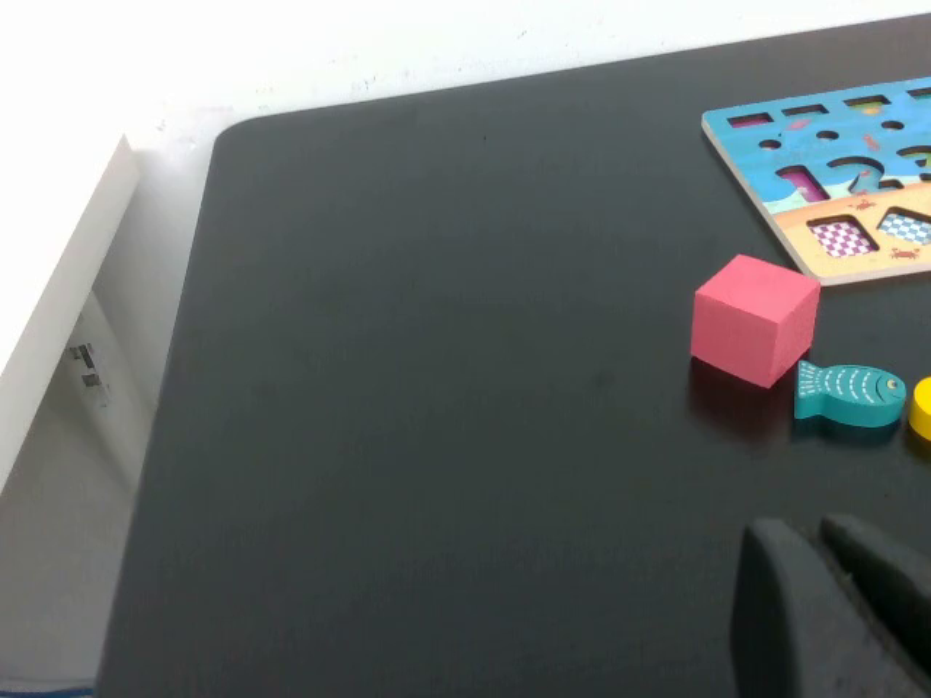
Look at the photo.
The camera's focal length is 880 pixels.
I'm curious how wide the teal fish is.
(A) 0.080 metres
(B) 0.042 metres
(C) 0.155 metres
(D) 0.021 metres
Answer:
(D)
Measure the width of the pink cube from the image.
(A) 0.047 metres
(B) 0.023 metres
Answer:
(A)
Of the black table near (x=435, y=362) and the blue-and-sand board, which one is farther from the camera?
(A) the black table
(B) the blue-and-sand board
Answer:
(B)
